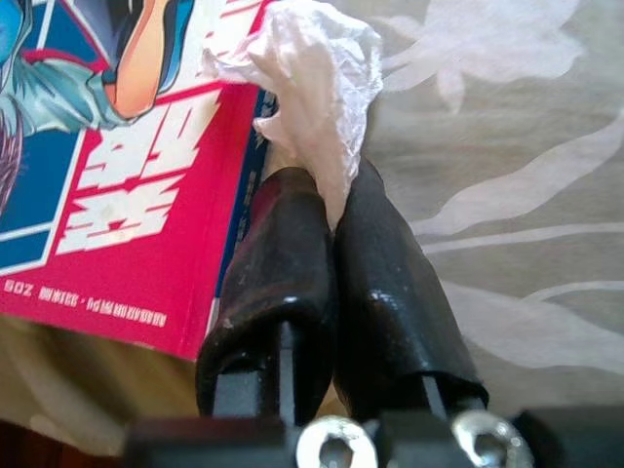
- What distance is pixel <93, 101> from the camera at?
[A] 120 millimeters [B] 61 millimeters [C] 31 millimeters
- [A]
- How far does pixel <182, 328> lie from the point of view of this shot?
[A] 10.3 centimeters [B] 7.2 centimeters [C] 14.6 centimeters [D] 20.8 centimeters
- [A]
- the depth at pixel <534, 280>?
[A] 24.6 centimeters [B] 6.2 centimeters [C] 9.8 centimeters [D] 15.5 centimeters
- [C]
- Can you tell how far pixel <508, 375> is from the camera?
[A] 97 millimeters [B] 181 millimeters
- [A]
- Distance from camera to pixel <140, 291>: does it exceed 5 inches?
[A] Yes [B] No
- [B]
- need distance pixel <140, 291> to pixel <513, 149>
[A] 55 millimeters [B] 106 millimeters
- [B]
